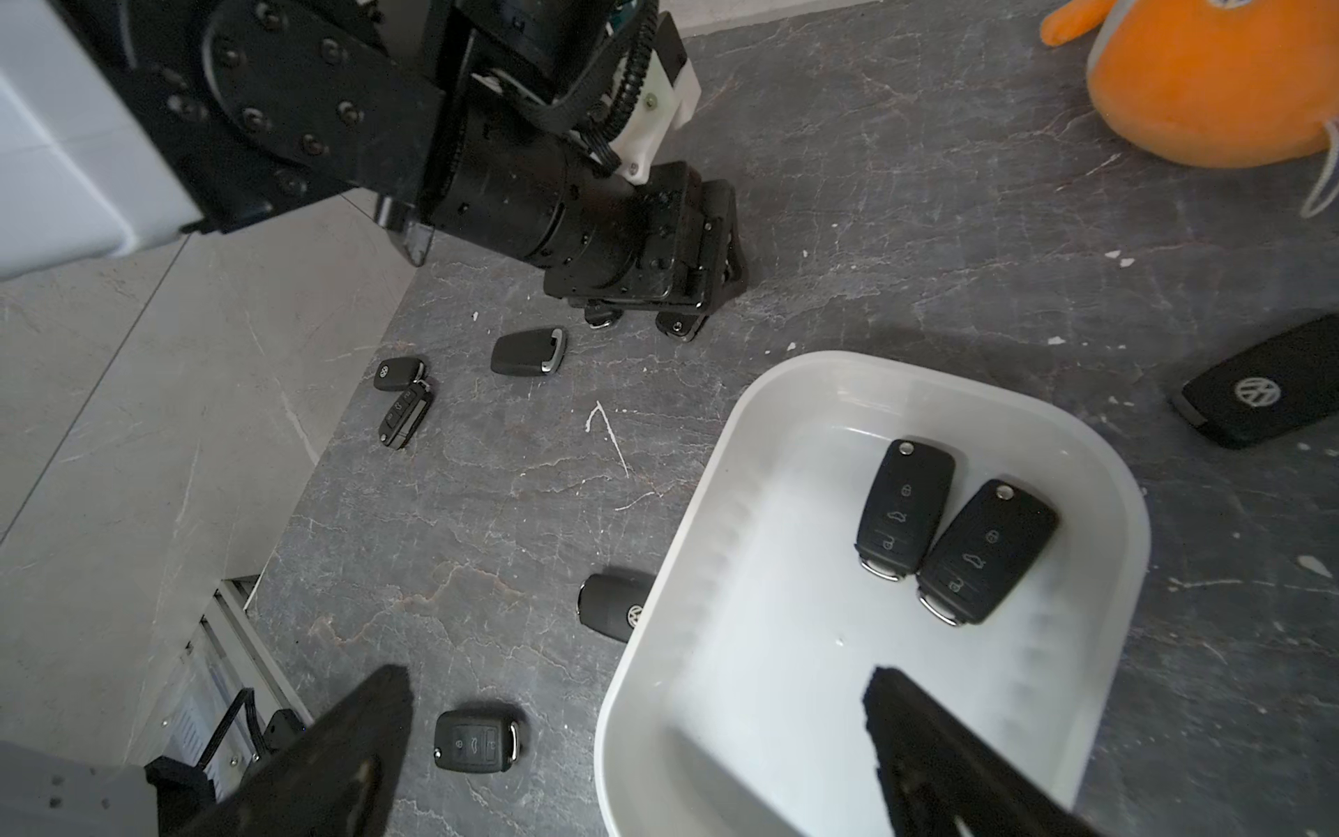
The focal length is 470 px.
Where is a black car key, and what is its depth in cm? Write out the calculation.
Location: (987, 547)
Edge pixels: (934, 613), (1031, 494)
Span in the image = √((1031 - 934)² + (613 - 494)²) = 154 px
Physical span ≈ 6.9 cm
Depth = focal length · physical span / span in the image = 470 · 6.9 / 154 = 21.1 cm
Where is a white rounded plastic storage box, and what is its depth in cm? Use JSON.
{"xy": [732, 742], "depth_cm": 25.7}
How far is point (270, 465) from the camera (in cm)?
57.5
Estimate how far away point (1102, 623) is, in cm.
16.5
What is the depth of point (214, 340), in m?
0.506
